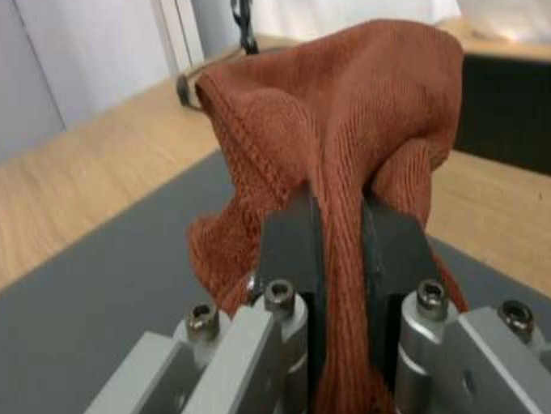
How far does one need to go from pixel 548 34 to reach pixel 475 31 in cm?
6.5

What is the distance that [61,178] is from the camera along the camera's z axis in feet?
2.15

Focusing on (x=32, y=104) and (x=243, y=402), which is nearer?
(x=243, y=402)

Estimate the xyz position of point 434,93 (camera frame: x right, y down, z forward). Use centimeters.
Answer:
(6.1, -3.2, 14.5)

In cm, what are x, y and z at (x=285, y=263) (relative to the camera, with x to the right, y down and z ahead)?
(0.3, 1.0, 9.6)

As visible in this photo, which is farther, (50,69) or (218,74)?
(50,69)

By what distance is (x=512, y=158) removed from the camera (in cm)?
36.1

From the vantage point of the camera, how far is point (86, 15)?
2.912 ft

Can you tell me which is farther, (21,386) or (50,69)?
(50,69)

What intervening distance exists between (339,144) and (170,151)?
515 mm

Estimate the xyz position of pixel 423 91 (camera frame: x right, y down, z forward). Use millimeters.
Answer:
(56, -33, 144)

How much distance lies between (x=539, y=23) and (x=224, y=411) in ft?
1.21

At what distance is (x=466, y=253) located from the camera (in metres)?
0.32

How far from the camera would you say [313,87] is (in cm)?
16.2

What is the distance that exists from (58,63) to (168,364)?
41.68 inches

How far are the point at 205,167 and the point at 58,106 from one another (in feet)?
2.23

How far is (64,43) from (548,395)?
42.04 inches

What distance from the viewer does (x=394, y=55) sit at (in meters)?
0.15

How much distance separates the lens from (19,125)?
0.95m

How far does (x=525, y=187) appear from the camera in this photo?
1.166 ft

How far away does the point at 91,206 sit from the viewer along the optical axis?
1.788 ft

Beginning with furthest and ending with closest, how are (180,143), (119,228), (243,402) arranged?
1. (180,143)
2. (119,228)
3. (243,402)

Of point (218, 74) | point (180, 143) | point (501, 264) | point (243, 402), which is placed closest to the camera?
point (243, 402)
